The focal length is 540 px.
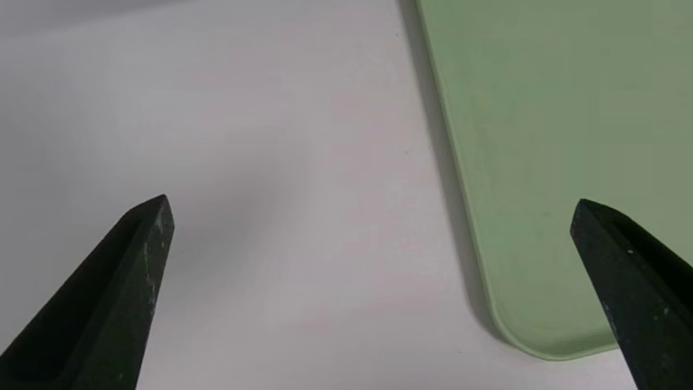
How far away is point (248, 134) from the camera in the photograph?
283 millimetres

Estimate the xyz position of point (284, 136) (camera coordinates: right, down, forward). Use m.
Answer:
(-0.033, -0.030, 0.284)

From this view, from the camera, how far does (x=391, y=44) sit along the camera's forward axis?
0.292 meters

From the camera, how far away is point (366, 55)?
291 millimetres

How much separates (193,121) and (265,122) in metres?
0.038

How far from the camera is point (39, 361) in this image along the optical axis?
0.074 meters

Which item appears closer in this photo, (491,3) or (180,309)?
(180,309)

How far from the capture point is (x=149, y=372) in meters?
0.266

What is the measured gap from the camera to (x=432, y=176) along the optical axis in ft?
0.931

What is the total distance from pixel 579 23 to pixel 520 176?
8.8 cm

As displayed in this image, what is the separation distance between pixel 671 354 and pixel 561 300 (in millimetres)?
198

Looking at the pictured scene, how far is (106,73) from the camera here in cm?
28.5

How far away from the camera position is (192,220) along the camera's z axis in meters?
0.277

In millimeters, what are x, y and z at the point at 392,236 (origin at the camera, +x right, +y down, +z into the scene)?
(23, 22, 279)

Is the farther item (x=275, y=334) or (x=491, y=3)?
(x=491, y=3)

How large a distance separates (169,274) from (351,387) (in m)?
0.110

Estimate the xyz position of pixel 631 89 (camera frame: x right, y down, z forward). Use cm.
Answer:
(15.0, -5.5, 29.2)

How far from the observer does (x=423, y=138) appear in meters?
0.286

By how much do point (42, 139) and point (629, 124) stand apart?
0.309m

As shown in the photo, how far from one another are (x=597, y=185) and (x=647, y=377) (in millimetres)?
207
